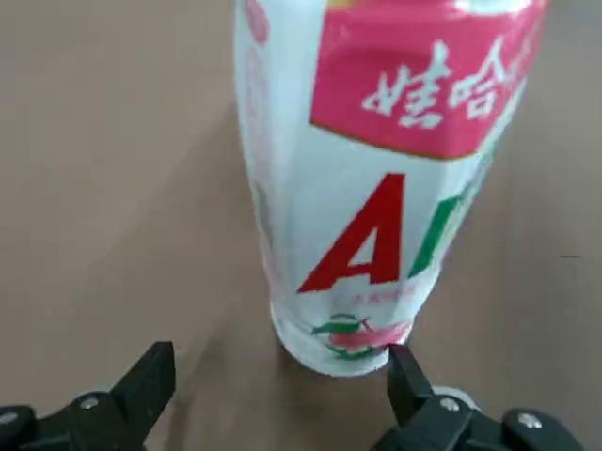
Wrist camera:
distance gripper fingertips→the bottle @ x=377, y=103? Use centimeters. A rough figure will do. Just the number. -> 12
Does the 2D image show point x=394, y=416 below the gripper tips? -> yes
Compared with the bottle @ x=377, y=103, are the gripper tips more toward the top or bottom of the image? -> bottom
